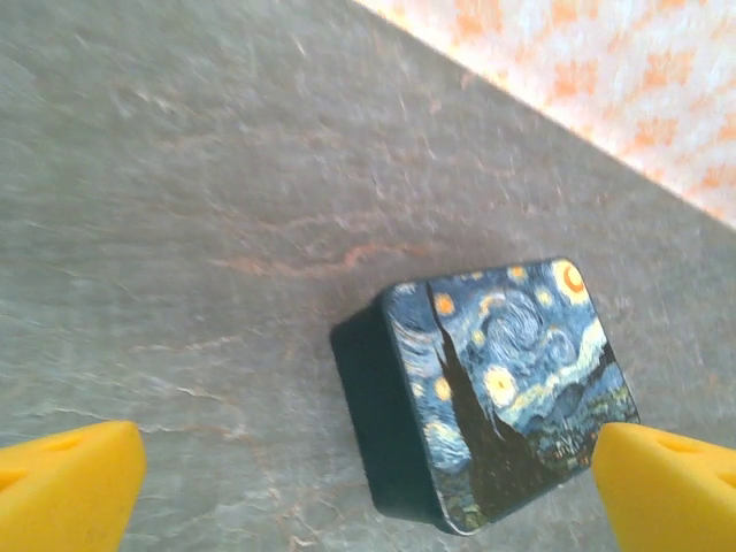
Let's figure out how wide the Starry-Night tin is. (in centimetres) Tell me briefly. About 12.7 cm.
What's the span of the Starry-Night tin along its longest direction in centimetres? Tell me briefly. 18.3 cm end to end.
